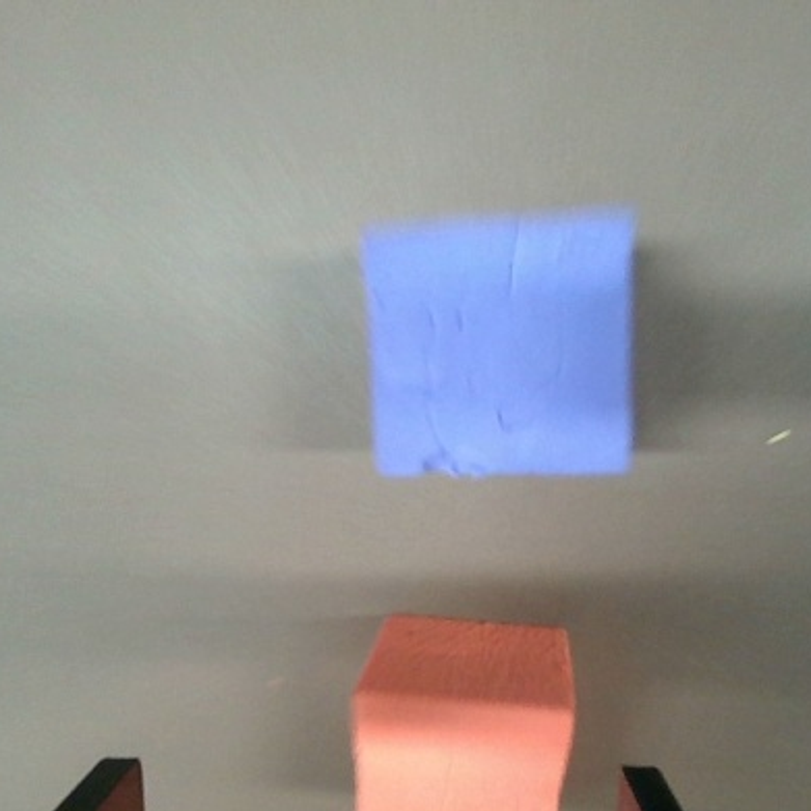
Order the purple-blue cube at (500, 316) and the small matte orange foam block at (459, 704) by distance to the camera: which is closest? the purple-blue cube
